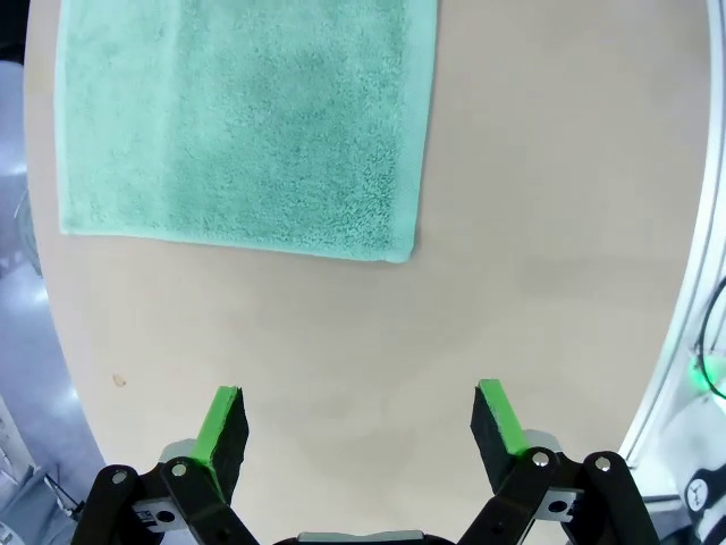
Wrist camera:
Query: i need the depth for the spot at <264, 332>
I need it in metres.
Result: Approximately 0.314 metres.
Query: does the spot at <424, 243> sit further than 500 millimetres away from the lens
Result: Nope.
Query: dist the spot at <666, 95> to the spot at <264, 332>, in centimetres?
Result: Approximately 33.3 centimetres.
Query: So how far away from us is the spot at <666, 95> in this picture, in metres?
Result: Approximately 0.189 metres.
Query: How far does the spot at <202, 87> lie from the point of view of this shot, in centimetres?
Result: Approximately 25.3 centimetres.
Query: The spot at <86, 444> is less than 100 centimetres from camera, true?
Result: Nope.
